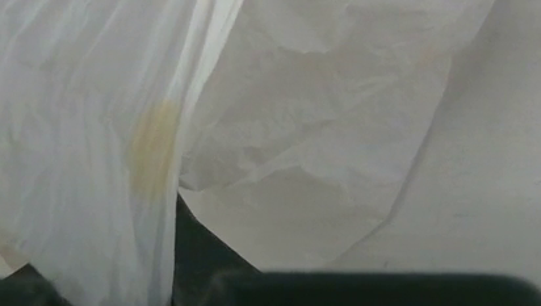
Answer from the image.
closer: point (326, 135) or point (196, 251) = point (196, 251)
measured depth of point (54, 272) = 7.7 cm
spatial distance point (275, 118) to point (54, 272) = 12.8 cm
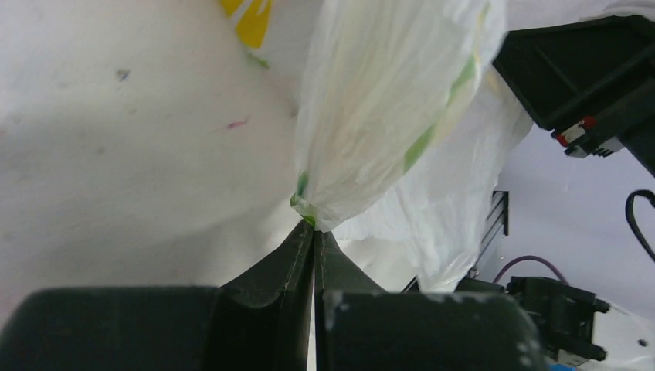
closer: point (545, 39) or point (206, 42) = point (206, 42)
measured depth of point (62, 76) = 11.7 cm
spatial distance point (307, 237) to point (186, 92) = 8.9 cm
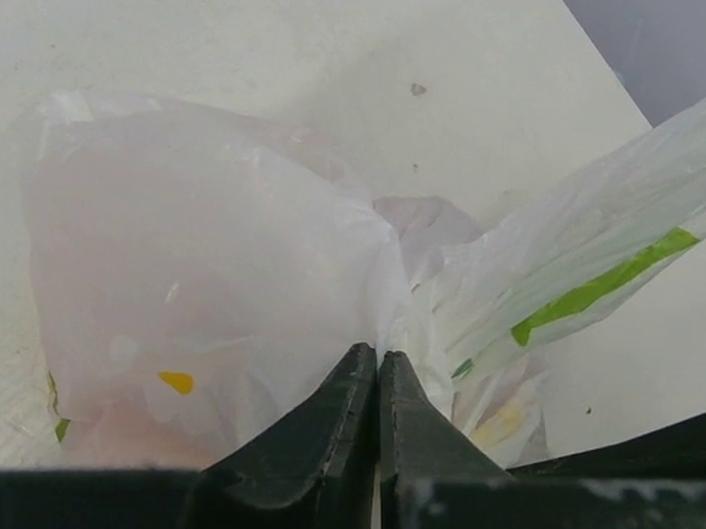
closer: point (197, 5) or point (101, 411) = point (101, 411)
measured depth of point (693, 393) = 42.5 cm
spatial distance point (693, 393) to point (246, 15) = 38.6 cm
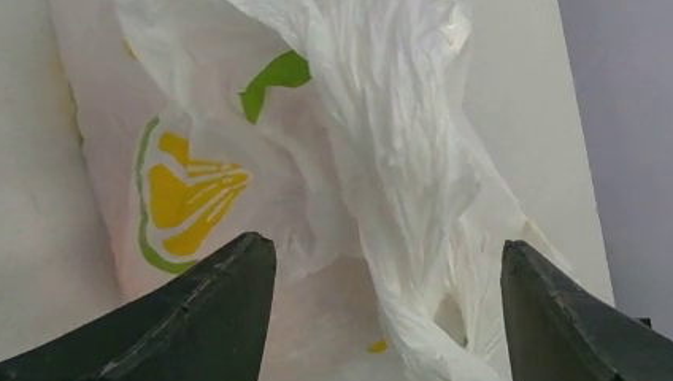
closer: point (580, 297) or point (165, 245) = point (580, 297)
measured depth of point (480, 43) = 52.5 cm
spatial distance point (480, 43) to point (264, 215) = 34.4 cm
